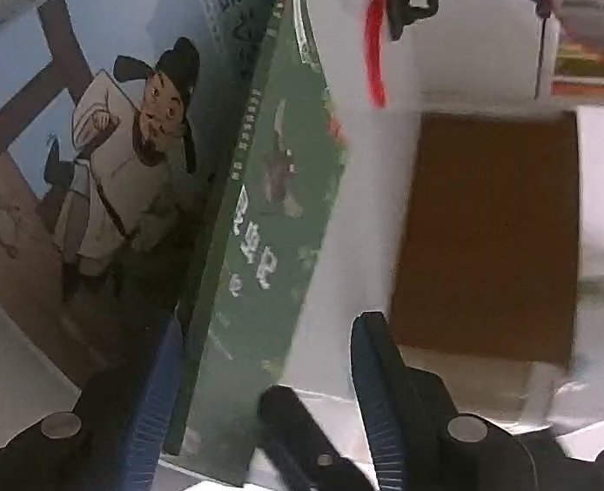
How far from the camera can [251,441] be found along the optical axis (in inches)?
9.61

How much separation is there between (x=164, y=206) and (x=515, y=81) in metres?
0.642

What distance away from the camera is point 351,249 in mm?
441

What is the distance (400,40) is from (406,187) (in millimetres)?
186

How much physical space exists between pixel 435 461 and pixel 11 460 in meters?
0.065

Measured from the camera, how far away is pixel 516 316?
0.613 metres

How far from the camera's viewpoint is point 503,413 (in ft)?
1.549

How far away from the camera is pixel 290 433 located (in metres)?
0.212

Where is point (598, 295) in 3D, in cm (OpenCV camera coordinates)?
(67.6, 12.9, 108.7)

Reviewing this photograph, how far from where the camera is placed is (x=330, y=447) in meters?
0.211

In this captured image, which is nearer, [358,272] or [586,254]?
[358,272]

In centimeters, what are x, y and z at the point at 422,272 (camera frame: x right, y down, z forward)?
(15.2, 3.5, 66.3)

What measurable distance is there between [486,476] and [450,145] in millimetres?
714

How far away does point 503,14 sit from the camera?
1.858 ft

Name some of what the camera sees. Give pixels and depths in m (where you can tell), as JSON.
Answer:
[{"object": "brown box", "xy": [489, 235], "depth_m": 0.666}, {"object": "green book", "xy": [271, 209]}, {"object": "blue picture book", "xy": [63, 131], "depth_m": 0.125}]

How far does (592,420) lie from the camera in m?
1.161

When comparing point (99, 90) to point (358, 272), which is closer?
point (99, 90)

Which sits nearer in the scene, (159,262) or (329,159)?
(159,262)
